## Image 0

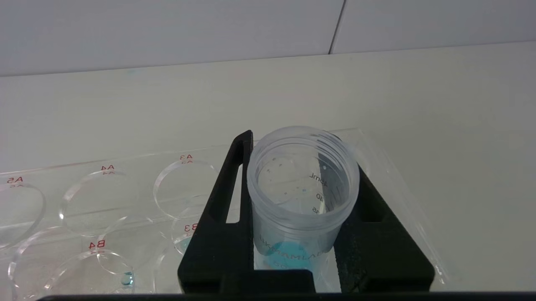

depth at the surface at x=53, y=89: 0.25 m
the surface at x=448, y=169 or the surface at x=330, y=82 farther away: the surface at x=330, y=82
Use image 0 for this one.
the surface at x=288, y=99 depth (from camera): 0.27 m
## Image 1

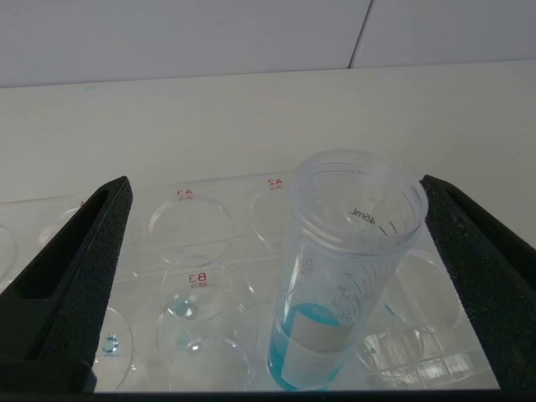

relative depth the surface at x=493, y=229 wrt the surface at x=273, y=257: -0.12 m
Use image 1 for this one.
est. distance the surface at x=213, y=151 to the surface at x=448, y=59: 0.27 m
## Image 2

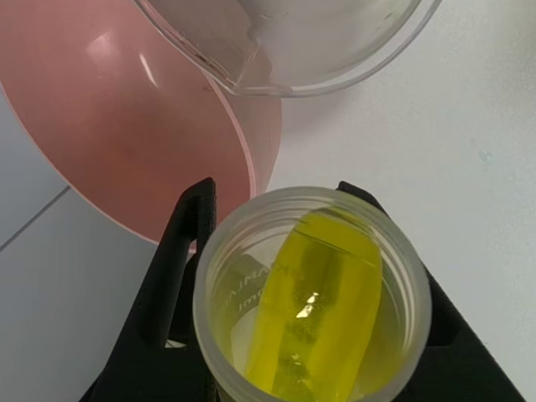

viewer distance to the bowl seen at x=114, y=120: 0.28 m
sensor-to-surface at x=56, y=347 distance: 0.53 m
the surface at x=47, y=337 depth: 0.51 m
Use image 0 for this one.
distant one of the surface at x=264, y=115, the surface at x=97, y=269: the surface at x=264, y=115
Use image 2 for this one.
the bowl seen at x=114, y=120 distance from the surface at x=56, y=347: 0.36 m
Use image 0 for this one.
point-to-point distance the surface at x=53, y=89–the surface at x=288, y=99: 0.22 m
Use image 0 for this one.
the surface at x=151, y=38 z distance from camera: 0.26 m
